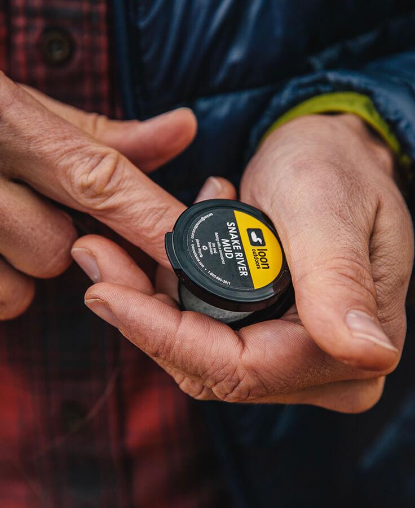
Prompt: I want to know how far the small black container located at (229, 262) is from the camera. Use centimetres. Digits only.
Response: 21.6

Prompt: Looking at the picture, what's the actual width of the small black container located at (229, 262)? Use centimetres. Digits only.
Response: 3.6

